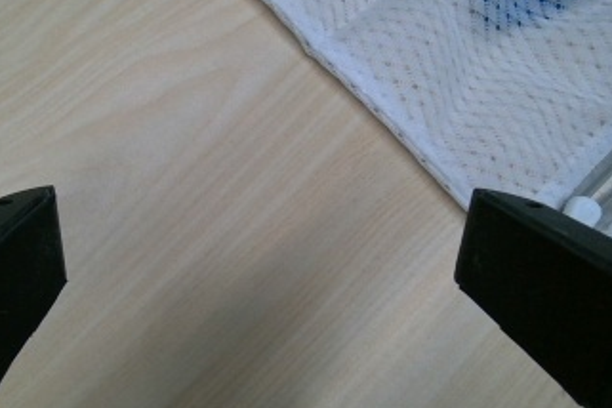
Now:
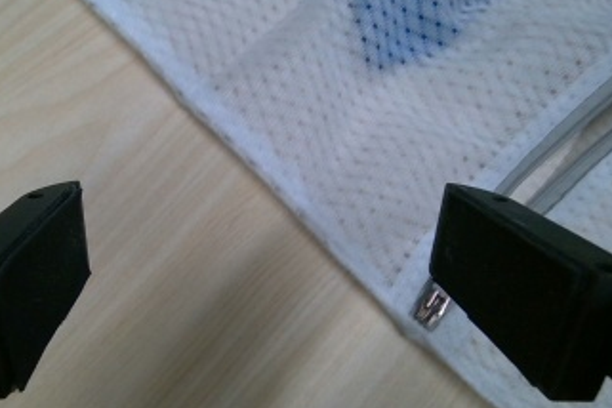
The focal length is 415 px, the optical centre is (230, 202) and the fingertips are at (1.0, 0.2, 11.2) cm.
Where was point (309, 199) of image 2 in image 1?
[432, 144]
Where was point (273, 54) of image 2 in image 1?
[397, 10]
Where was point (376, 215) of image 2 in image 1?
[496, 163]
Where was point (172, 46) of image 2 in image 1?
[300, 0]
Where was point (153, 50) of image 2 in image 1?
[283, 3]
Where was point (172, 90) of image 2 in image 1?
[299, 41]
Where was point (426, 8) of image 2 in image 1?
out of view
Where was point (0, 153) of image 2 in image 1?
[142, 91]
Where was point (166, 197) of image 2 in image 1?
[294, 137]
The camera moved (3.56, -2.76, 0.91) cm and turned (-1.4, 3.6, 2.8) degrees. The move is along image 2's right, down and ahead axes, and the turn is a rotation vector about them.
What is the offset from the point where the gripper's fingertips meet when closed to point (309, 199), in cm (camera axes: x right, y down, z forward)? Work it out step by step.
In image 1: (432, 144)
Lens distortion: small
Without the rotation = (432, 144) rotated by (1.4, -3.6, -2.8) degrees = (398, 126)
Parallax in x = 398 − 309 = 89 px
Pixels from centre = 398 − 230 = 168 px
Depth = (focal length × move right − pixels from centre × move ahead) ÷ parallax = (415 × 3.56 − 168 × 0.91) ÷ 89 = (1477.4 − 152.88) ÷ 89 = 1324.52 ÷ 89 = 14.9 cm
Right of the camera = (x − centre x) × depth ÷ focal length = (309 − 230) × 14.9 ÷ 415 = 2.8 cm
Down from the camera = (y − centre y) × depth ÷ focal length = (199 − 202) × 14.9 ÷ 415 = -0.1 cm
From the fingertips = (right, down, depth) − fingertips = (2.8, -0.1, 14.9) − (1.0, 0.2, 11.2) = (1.8, -0.3, 3.7) cm
Between the fingers? no
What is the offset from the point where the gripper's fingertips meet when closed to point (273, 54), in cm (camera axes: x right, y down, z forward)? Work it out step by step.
In image 1: (397, 10)
Lens distortion: small
Without the rotation = (397, 10) rotated by (1.4, -3.6, -2.8) degrees = (360, -5)
Parallax in x = 360 − 273 = 87 px
Pixels from centre = 360 − 230 = 130 px
Depth = (focal length × move right − pixels from centre × move ahead) ÷ parallax = (415 × 3.56 − 130 × 0.91) ÷ 87 = (1477.4 − 118.3) ÷ 87 = 1359.1 ÷ 87 = 15.6 cm
Right of the camera = (x − centre x) × depth ÷ focal length = (273 − 230) × 15.6 ÷ 415 = 1.6 cm
Down from the camera = (y − centre y) × depth ÷ focal length = (54 − 202) × 15.6 ÷ 415 = -5.6 cm
From the fingertips = (right, down, depth) − fingertips = (1.6, -5.6, 15.6) − (1.0, 0.2, 11.2) = (0.6, -5.8, 4.4) cm
Between the fingers? no
